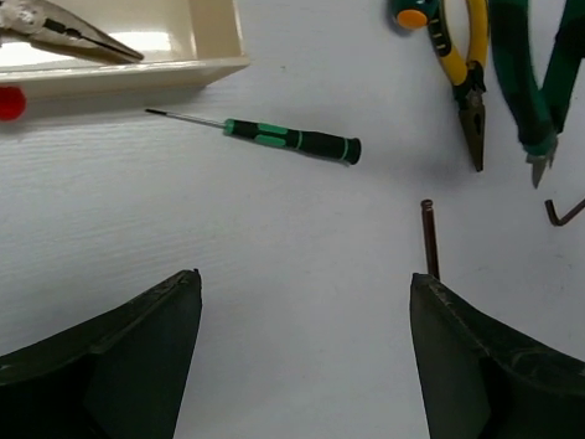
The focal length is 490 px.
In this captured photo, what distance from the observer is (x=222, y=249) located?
32.6 centimetres

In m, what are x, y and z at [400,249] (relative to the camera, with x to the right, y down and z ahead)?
(0.088, 0.025, 0.392)

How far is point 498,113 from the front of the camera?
16.97 inches

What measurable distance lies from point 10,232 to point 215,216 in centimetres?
11.5

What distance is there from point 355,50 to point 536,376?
32.6cm

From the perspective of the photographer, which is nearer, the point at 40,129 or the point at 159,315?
the point at 159,315

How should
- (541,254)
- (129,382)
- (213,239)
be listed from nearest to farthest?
(129,382), (213,239), (541,254)

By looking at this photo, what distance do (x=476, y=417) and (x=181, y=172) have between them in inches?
10.20

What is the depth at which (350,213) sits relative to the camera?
1.208ft

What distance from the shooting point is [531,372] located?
71mm

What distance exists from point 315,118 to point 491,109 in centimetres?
18.1

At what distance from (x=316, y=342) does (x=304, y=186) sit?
11.7 cm

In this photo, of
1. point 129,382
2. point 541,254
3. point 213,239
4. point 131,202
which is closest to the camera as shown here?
point 129,382

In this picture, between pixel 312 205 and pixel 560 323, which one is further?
pixel 560 323

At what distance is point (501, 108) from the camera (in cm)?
43.2

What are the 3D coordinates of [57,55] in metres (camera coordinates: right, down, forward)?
(-0.127, -0.089, 0.271)

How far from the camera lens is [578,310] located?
50.8 cm

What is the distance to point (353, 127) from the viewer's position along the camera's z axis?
36.4 centimetres

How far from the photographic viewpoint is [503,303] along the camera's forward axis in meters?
0.453

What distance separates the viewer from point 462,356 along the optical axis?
0.290ft

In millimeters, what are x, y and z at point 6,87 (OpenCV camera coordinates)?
(-131, -60, 230)

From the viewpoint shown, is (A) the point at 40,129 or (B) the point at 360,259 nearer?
(A) the point at 40,129

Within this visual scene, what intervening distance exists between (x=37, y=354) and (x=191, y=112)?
9.54 inches
